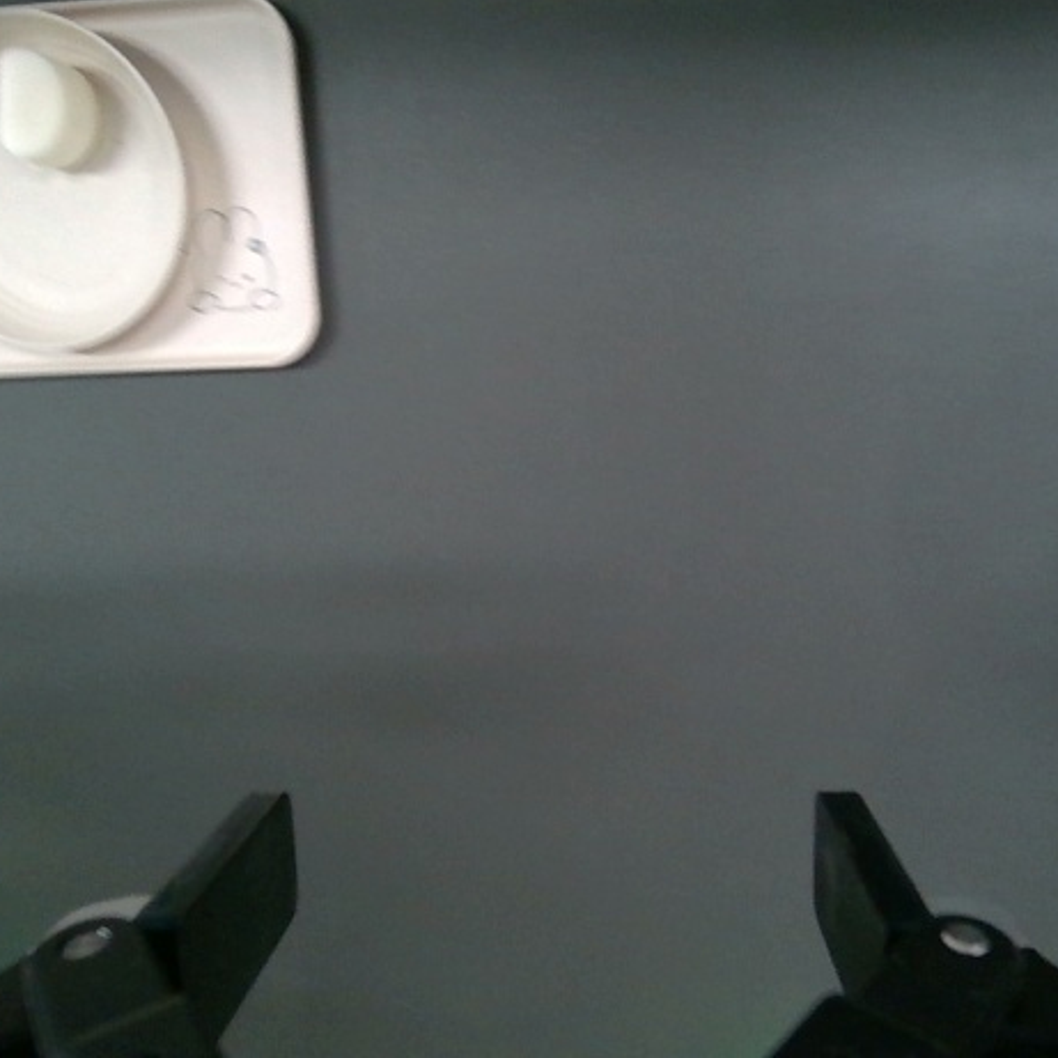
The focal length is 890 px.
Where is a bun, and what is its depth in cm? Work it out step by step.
Position in the image: (47, 106)
Edge pixels: (48, 58), (48, 166)
Apparent size = 166 - 58 = 108 px
Real size ≈ 6.0 cm
Distance from the camera = focal length × real size / apparent size = 890 × 6.0 / 108 = 49.4 cm
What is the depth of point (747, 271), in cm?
52.5
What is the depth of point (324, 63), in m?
0.53
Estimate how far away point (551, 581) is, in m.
0.58
